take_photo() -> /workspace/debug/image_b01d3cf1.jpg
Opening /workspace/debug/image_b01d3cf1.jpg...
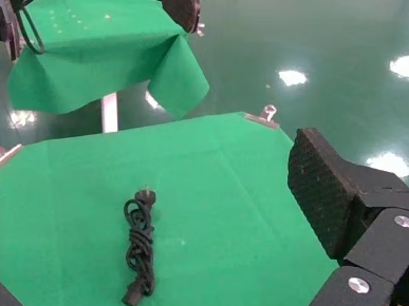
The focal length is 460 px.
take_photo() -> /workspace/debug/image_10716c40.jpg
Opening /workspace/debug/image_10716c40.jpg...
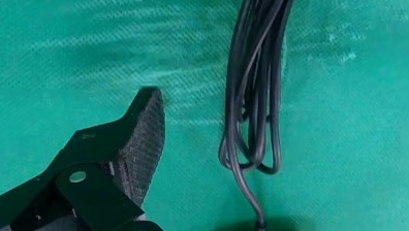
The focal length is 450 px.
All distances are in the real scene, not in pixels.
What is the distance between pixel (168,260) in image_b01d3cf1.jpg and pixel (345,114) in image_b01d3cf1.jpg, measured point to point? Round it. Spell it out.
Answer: one hundred forty-six centimetres
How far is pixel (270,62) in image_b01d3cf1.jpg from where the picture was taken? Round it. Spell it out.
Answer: two hundred twenty-eight centimetres
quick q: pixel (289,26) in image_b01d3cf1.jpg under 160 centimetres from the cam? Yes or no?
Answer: no
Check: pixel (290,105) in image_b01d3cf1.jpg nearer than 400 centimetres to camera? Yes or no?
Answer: yes
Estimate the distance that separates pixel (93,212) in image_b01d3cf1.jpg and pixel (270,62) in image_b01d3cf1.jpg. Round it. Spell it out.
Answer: one hundred sixty-nine centimetres
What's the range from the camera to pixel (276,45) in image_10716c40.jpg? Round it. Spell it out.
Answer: sixteen centimetres
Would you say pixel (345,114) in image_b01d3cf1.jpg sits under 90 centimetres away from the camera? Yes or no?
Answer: no
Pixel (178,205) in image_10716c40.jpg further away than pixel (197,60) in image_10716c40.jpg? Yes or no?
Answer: yes
